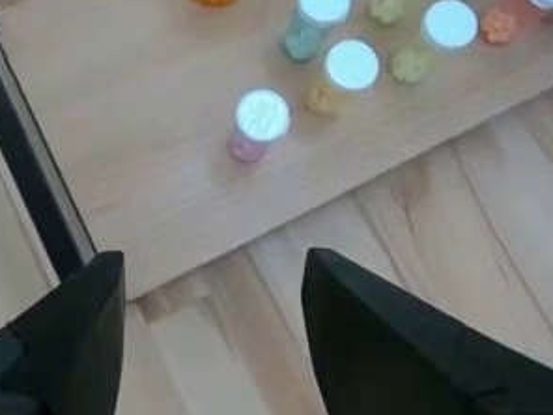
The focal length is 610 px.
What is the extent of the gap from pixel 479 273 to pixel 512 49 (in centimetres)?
14.2

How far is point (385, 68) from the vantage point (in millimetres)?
383

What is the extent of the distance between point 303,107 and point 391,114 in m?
0.053

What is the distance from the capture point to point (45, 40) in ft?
1.145

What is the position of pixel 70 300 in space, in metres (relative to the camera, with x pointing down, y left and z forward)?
(0.013, 0.029, 0.081)

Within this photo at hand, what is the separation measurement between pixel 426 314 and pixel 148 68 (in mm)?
307

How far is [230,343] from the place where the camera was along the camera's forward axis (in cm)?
38.7

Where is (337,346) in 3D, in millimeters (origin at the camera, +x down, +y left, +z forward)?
(21, -8, 95)

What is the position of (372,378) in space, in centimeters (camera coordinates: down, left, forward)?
(2.2, -1.2, 8.4)

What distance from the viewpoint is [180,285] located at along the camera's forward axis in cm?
38.6

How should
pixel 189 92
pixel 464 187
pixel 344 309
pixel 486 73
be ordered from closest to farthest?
pixel 344 309 < pixel 189 92 < pixel 486 73 < pixel 464 187

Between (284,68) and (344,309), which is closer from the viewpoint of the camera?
(344,309)

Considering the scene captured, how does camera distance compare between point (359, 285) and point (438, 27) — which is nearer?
point (359, 285)

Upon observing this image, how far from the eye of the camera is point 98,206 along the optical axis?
341mm

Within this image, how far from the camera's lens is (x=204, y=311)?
386 millimetres

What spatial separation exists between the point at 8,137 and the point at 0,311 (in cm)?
19.7

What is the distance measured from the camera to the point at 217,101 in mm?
362

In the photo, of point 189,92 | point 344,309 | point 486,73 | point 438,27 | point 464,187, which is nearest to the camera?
point 344,309

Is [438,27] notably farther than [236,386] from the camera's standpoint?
No

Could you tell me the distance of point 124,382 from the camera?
1.218 feet

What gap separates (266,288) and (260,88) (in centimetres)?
12.7

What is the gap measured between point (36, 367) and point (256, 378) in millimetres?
337

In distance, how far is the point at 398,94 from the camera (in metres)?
0.382
